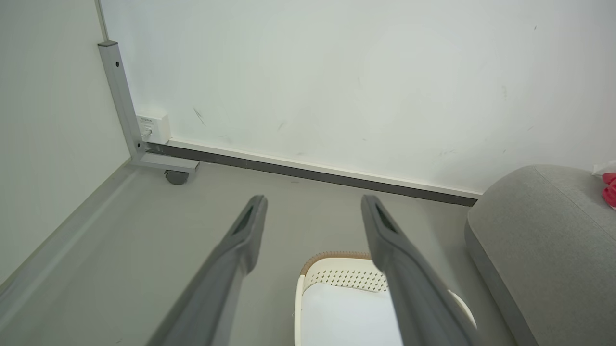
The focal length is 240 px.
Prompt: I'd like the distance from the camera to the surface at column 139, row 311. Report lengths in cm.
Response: 45.3 cm

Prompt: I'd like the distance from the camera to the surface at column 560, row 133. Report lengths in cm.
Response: 72.7 cm

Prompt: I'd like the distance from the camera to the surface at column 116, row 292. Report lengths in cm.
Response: 47.0 cm

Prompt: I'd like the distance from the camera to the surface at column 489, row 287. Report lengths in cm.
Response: 59.9 cm

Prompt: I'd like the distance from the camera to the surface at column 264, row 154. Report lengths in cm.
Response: 83.0 cm

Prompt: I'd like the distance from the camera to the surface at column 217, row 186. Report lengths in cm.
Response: 76.7 cm

